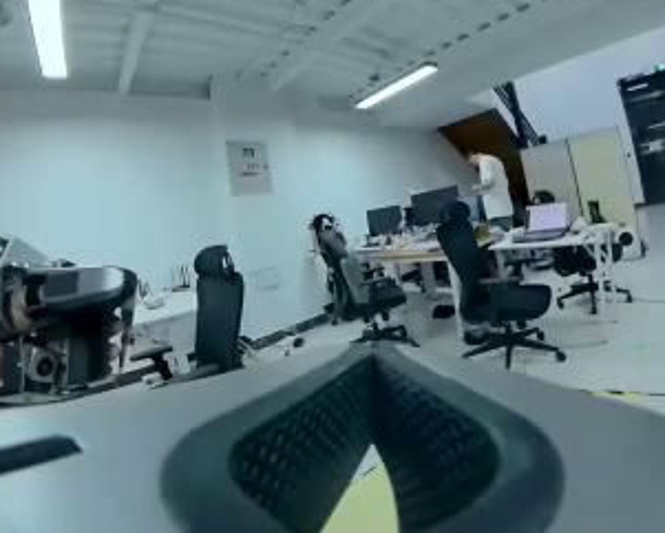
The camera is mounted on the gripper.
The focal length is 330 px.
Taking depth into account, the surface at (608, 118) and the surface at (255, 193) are 294 inches apart.
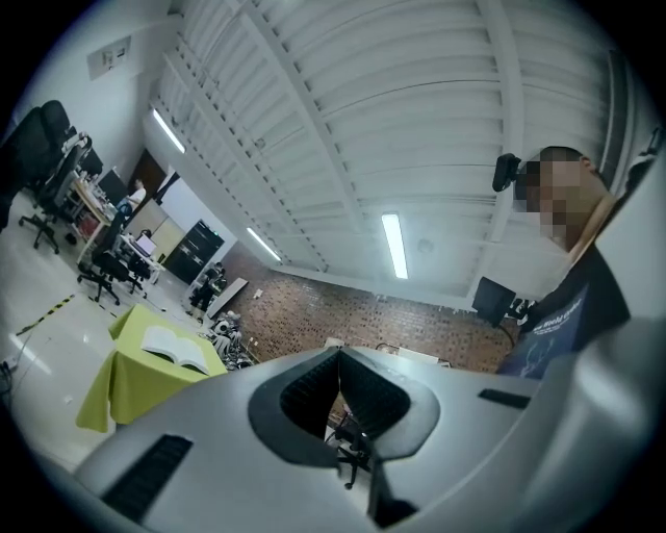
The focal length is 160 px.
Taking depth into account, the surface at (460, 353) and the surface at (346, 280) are 103 inches apart.
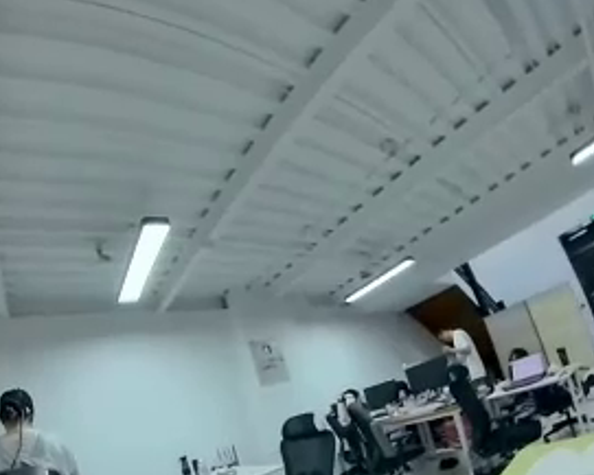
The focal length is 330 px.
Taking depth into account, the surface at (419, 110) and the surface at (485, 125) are 25 inches apart.
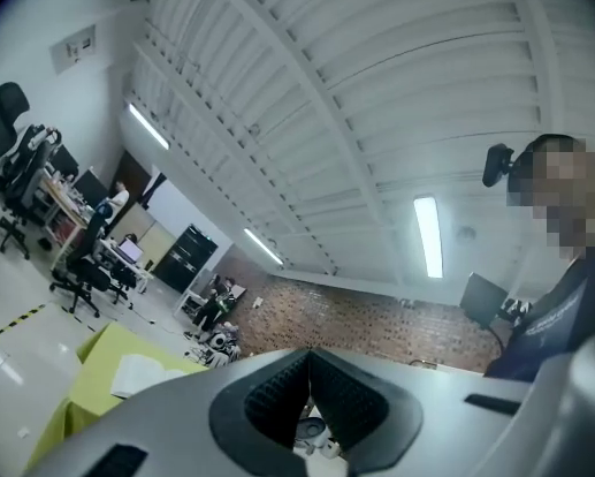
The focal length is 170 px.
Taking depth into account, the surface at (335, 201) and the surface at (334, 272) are 76 inches apart.
